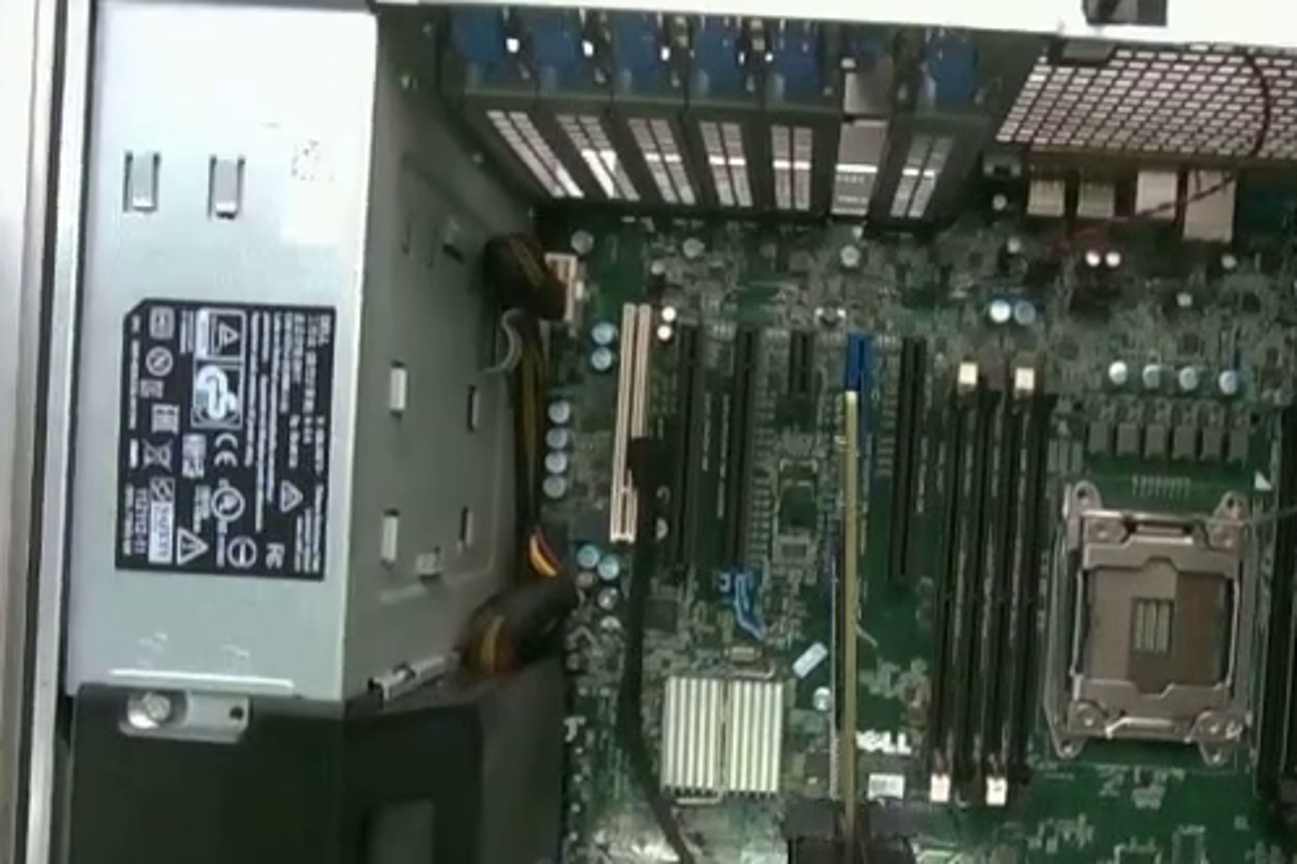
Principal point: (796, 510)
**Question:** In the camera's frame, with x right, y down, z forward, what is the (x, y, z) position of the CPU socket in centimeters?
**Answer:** (13.3, 4.4, 38.2)

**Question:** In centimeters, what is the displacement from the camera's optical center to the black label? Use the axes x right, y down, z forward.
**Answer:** (-13.3, -1.9, 23.9)

